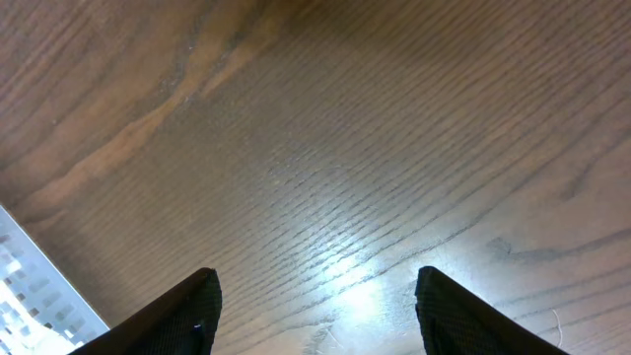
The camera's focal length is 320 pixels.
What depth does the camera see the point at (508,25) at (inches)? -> About 6.7 in
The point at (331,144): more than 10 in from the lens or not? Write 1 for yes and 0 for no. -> 0
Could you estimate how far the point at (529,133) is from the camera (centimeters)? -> About 18.4 cm
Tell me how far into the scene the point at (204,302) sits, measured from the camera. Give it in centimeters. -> About 8.4 cm
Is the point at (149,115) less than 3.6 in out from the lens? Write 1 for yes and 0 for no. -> 0
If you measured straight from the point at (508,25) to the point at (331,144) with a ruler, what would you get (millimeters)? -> About 116 mm
